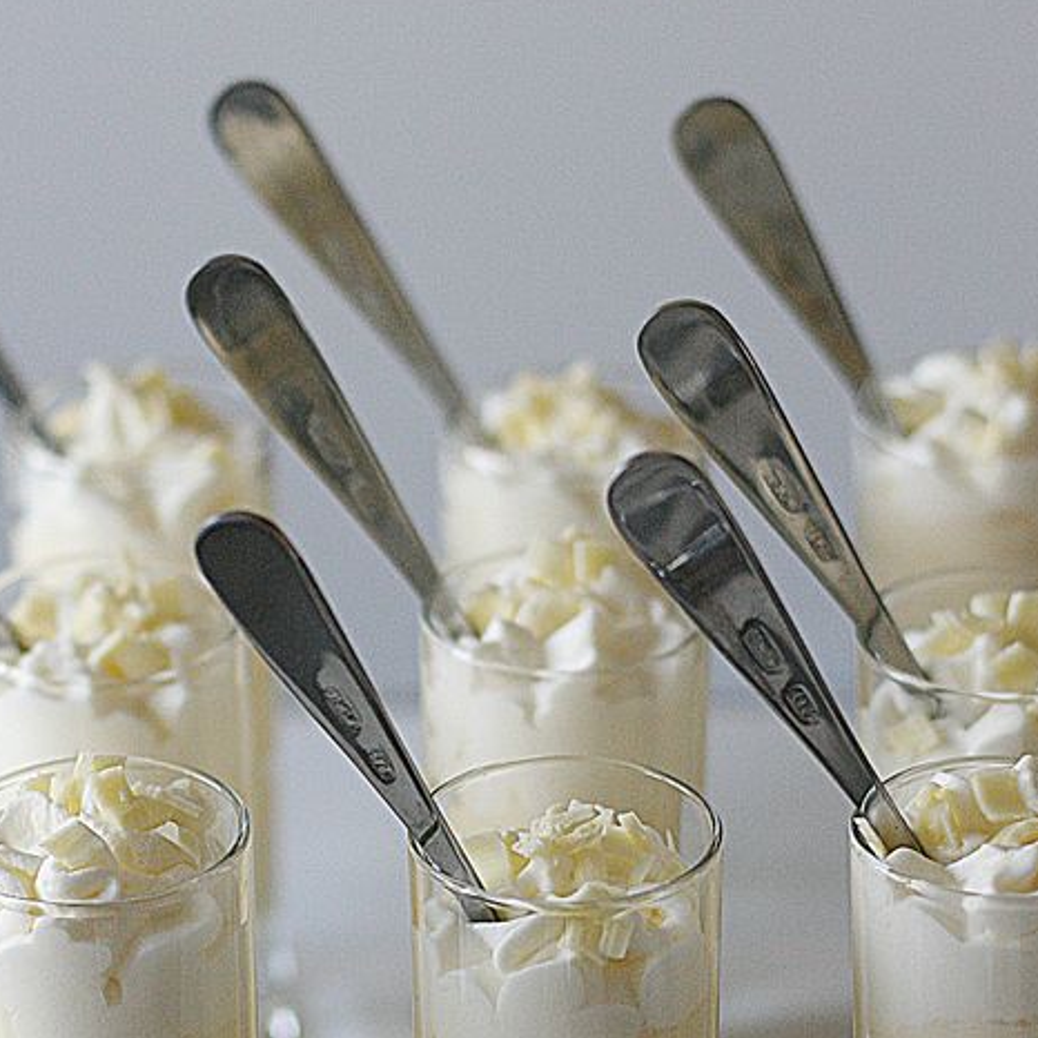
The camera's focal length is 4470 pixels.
Let me know the depth of the glass rim located at x=555, y=901.
A) 11 in B) 22 in
B
What's the depth to the spot at x=475, y=475?
A) 17 in B) 29 in C) 9 in D) 5 in
B
Hey, which is nearer the camera, the spot at x=30, y=640 or the spot at x=16, y=958?
A) the spot at x=30, y=640 B) the spot at x=16, y=958
B
Estimate the camera's range to the spoon handle located at x=742, y=618.
A) 22 in B) 11 in
A
